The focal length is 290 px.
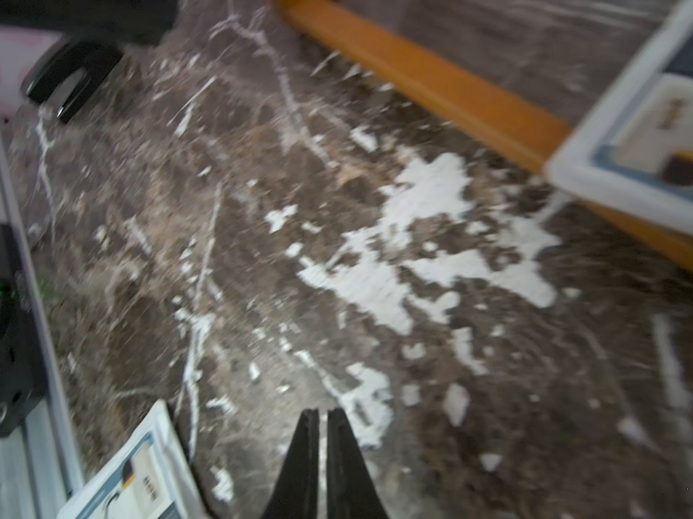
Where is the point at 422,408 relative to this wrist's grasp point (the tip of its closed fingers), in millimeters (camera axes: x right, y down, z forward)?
(42, 12, 41)

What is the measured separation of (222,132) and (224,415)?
0.186m

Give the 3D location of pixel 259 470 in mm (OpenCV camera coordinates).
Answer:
(-46, 102, 147)

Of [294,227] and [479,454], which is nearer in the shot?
[479,454]

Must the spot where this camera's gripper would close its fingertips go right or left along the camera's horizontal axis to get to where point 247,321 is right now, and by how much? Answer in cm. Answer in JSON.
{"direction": "left", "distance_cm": 5.1}

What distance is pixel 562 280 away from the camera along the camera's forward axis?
0.442ft

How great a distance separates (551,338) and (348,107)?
160 millimetres

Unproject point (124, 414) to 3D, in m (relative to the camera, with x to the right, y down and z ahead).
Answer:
(-0.147, 0.096, 0.178)

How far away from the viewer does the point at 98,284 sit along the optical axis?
21.6 centimetres

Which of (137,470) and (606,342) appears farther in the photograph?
(137,470)

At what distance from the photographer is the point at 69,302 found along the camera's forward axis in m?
0.220

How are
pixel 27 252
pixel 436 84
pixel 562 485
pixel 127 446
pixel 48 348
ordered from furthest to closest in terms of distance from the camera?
pixel 27 252 → pixel 48 348 → pixel 127 446 → pixel 436 84 → pixel 562 485

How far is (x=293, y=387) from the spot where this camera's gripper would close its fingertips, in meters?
0.063

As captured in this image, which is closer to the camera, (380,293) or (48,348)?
(380,293)

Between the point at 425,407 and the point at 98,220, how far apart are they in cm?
28.9

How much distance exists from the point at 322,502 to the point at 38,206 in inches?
14.52

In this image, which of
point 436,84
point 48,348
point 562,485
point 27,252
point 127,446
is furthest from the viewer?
point 27,252

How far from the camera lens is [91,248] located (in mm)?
229

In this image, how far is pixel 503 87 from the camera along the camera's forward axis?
16.3 centimetres

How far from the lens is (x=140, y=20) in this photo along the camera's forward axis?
0.380 ft

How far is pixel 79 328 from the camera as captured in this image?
209 millimetres

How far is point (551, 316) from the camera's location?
0.434 ft

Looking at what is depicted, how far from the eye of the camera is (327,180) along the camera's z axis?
18.0 cm

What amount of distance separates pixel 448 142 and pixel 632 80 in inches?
2.71

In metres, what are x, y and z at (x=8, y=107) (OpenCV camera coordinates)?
(-0.470, -0.198, 0.361)

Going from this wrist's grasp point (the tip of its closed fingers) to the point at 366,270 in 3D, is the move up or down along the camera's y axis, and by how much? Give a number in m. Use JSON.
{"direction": "up", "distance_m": 0.046}

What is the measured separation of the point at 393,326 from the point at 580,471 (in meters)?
0.082
